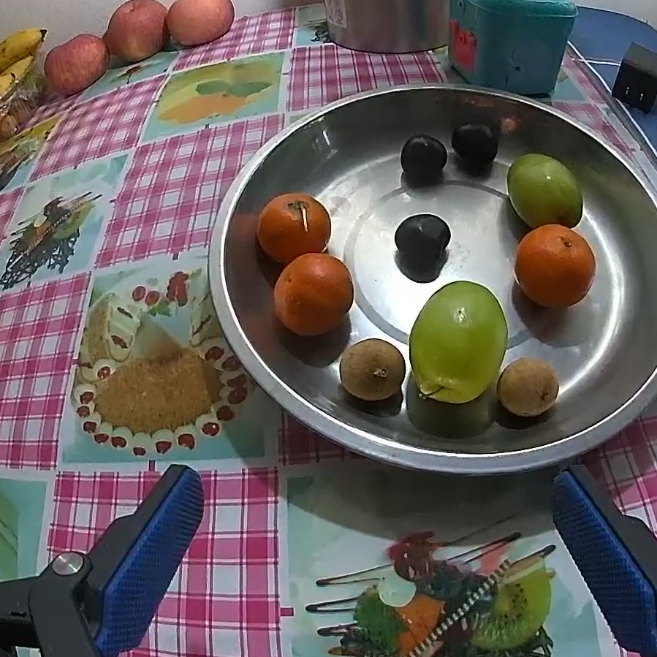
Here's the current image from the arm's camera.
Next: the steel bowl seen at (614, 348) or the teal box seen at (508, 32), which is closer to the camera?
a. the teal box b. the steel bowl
b.
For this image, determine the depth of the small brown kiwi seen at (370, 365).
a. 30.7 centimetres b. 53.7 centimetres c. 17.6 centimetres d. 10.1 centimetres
c.
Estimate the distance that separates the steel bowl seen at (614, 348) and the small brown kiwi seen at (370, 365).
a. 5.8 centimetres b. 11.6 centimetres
b.
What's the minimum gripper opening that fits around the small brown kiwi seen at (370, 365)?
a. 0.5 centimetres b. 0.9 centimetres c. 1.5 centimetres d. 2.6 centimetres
d.
